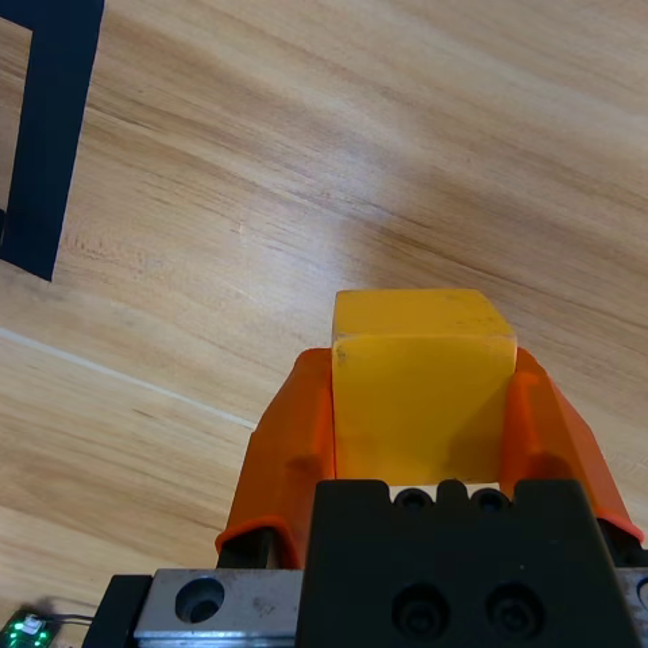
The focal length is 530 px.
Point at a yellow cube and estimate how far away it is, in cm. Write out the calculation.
Pixel: (423, 367)
Edges: (334, 387), (506, 387)
Apparent span = 506 - 334 = 172 px
Actual span ≈ 4.1 cm
Distance = focal length · actual span / apparent span = 530 · 4.1 / 172 = 12.6 cm
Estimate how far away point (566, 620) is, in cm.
6.2
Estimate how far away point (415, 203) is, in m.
0.185
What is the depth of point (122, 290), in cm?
20.0
